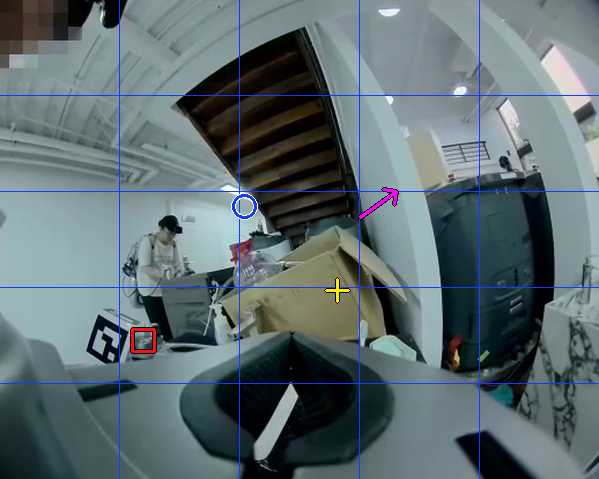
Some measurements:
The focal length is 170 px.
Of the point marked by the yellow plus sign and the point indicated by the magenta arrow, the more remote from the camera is the point indicated by the magenta arrow.
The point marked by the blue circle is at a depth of 434.7 centimeters.
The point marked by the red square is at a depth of 16.2 centimeters.
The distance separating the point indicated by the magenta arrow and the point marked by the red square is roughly 89.6 centimeters.
